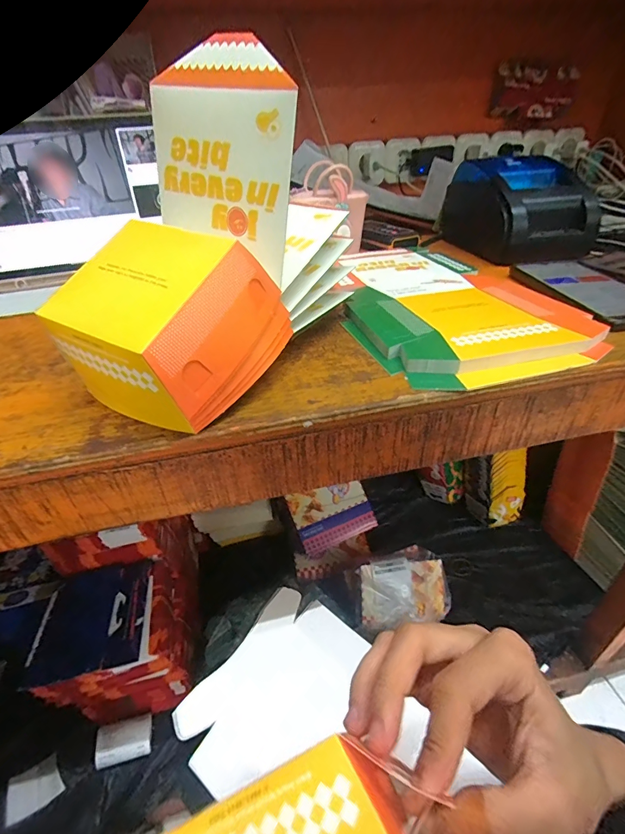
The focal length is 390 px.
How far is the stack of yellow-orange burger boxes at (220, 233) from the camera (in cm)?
25.4
